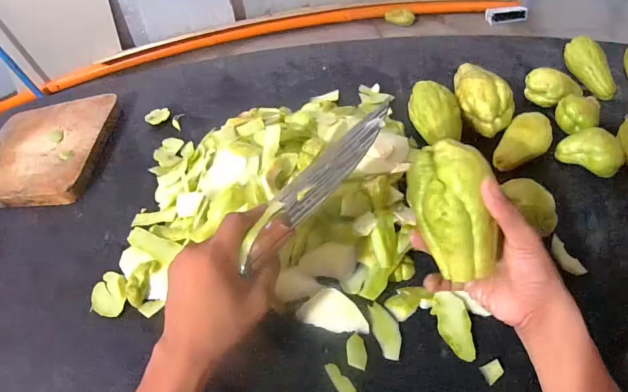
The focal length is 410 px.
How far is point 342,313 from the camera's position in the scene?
398mm

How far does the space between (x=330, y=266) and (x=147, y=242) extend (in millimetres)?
215

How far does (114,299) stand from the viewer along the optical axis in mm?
432

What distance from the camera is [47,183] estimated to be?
54.5 cm

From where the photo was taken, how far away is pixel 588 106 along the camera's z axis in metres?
0.526

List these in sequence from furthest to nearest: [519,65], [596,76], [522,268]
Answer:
1. [519,65]
2. [596,76]
3. [522,268]

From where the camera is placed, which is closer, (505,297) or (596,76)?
(505,297)

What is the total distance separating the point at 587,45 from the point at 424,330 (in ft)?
2.101

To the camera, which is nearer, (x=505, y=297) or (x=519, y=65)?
(x=505, y=297)

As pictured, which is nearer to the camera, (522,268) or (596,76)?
(522,268)

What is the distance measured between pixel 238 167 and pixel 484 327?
1.041ft

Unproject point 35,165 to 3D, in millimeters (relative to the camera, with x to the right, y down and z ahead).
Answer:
(-467, -55, 572)

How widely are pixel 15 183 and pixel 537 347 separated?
761 mm

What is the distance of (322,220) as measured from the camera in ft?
1.472

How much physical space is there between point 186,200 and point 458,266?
31.2 centimetres

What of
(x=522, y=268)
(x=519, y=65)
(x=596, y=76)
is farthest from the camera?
(x=519, y=65)

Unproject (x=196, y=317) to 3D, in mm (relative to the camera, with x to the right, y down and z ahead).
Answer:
(-91, 93, 296)

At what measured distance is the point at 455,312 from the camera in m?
0.383

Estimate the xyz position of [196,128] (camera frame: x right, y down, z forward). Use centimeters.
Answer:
(-18.4, -10.5, 61.7)

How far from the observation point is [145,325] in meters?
0.417

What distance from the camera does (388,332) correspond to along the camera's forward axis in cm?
38.3

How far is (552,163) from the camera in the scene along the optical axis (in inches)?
21.43

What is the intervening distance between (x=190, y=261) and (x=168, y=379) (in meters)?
0.099
